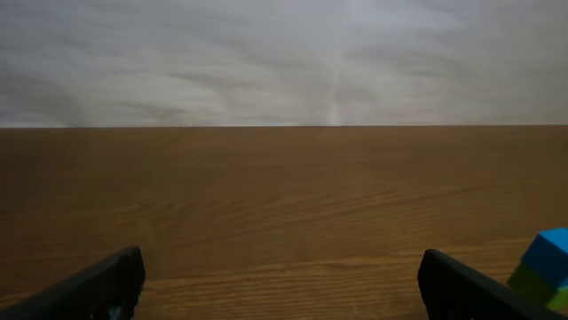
Operator: how much the gripper must go left-right, up-down and front-back for touching the green cube located at (534,286)? Answer in cm. No need to be exact. Answer in JSON. Count right and up and forward as positive.
Robot: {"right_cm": 19, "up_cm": -11, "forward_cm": 10}
